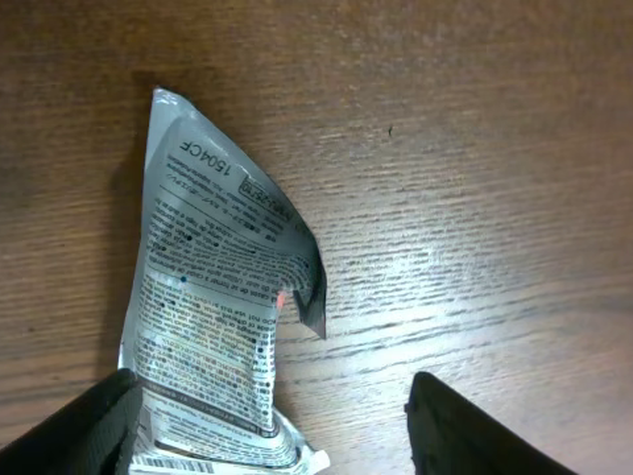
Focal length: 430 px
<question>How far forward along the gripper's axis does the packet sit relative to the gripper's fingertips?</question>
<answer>3.4 centimeters.</answer>
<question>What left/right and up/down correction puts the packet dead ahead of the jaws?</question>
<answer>1.2 centimeters to the left, 1.8 centimeters up.</answer>
